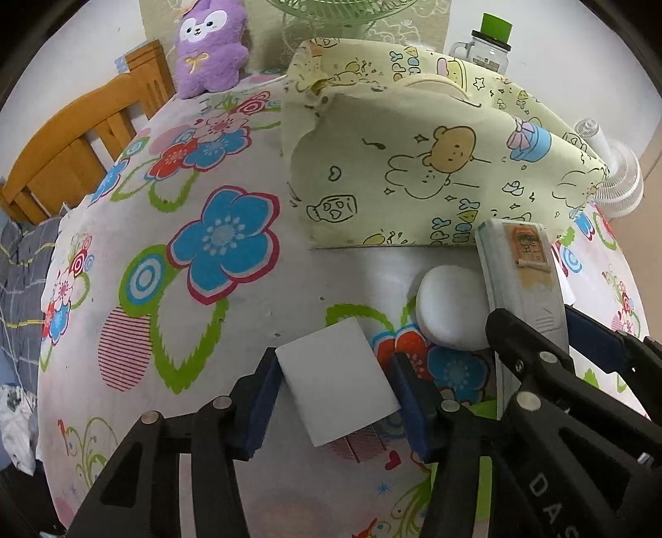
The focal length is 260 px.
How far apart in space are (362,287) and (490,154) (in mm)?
95

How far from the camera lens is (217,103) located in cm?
26.5

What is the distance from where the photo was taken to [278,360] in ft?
0.330

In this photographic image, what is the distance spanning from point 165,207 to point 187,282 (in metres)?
0.086

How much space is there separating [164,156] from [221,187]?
0.395 feet

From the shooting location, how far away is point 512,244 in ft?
0.332

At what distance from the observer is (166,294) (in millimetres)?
137

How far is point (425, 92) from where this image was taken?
0.204 ft

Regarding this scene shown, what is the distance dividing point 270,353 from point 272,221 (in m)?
0.092

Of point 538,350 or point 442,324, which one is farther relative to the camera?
point 442,324

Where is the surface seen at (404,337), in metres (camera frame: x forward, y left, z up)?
(0.130, -0.037, -0.025)

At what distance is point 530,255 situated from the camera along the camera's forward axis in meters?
0.099

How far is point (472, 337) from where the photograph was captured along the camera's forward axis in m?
0.114

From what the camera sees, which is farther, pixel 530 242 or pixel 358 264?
pixel 358 264

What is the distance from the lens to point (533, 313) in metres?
0.091

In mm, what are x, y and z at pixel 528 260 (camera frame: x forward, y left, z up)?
(99, -96, 14)

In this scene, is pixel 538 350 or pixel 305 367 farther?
pixel 305 367
